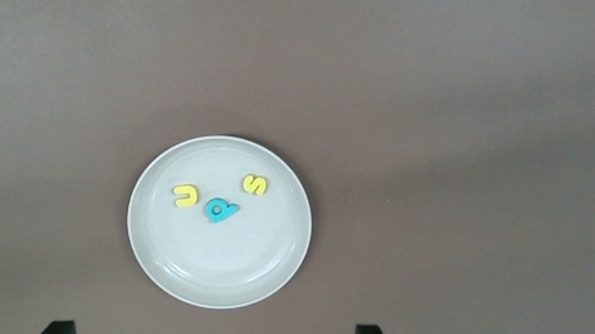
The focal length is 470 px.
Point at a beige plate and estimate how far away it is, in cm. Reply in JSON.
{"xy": [222, 270], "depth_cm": 54.2}
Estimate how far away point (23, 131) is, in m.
0.51
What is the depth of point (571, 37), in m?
0.48
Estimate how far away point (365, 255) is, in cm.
53.9
